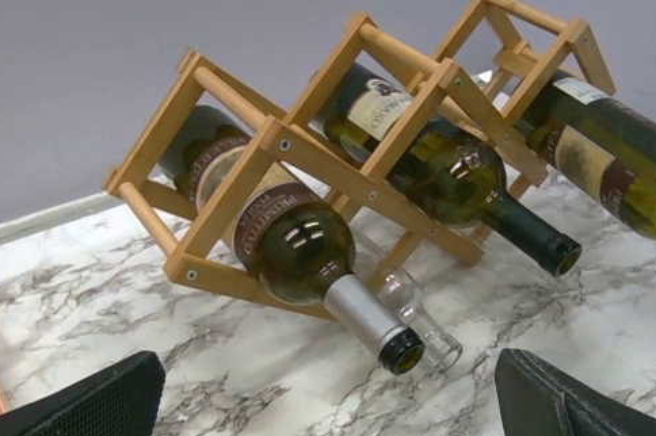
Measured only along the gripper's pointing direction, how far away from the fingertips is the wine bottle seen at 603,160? ~288 millimetres
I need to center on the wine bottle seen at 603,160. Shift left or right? right
